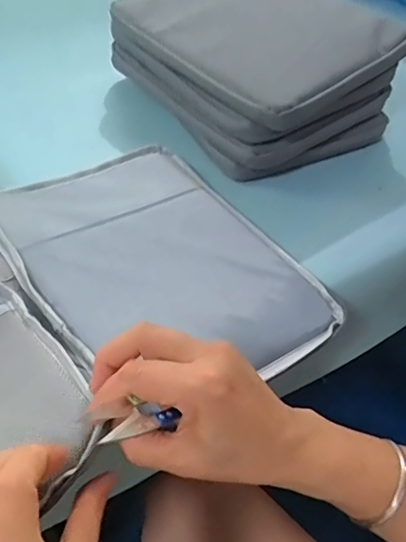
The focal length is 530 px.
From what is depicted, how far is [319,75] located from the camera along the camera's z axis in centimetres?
49.9

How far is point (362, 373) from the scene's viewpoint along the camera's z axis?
1105mm

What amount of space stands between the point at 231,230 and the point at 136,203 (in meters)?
0.09

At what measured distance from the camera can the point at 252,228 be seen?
0.50m

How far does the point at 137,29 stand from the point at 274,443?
18.10 inches

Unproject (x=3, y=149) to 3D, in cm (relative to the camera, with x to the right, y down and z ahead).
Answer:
(-22.2, -13.5, 59.2)

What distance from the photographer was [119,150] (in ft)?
1.93

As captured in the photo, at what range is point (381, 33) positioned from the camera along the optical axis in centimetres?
53.4

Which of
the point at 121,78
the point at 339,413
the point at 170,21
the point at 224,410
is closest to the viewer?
the point at 224,410

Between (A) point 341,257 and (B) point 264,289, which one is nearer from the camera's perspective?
(B) point 264,289

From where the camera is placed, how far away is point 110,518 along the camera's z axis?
2.035 ft

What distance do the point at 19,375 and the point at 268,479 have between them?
0.17 meters

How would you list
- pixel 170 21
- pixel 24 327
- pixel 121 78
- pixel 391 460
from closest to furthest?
pixel 391 460, pixel 24 327, pixel 170 21, pixel 121 78

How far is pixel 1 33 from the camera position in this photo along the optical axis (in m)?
0.73

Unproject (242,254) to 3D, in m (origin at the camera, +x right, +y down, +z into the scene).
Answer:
(0.035, -0.014, 0.470)

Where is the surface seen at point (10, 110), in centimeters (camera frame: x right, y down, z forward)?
(-22.8, -18.9, 62.9)

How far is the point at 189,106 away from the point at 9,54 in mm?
292

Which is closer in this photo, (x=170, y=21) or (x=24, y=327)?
(x=24, y=327)

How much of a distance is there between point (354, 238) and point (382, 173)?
7.6cm

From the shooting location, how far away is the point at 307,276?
1.518 ft

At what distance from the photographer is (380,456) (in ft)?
1.06

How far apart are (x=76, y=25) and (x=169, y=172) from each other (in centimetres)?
32.0

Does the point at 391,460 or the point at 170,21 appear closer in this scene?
the point at 391,460
